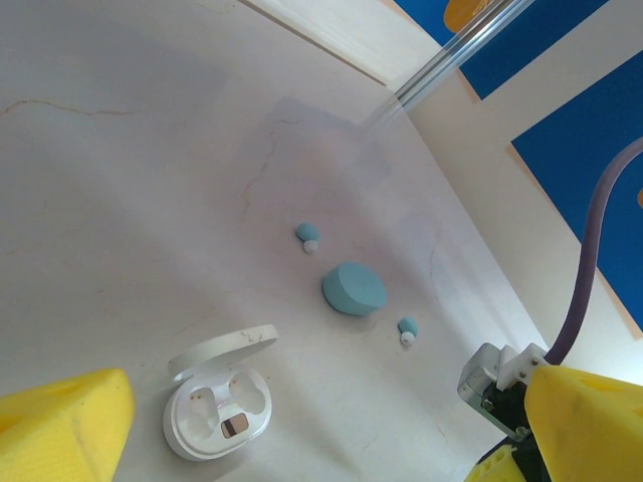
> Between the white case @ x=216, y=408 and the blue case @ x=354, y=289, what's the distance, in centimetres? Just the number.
15.5
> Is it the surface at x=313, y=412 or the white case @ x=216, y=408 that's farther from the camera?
surface at x=313, y=412
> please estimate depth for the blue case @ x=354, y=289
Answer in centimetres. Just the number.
32.2
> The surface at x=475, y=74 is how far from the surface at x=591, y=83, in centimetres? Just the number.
21.6
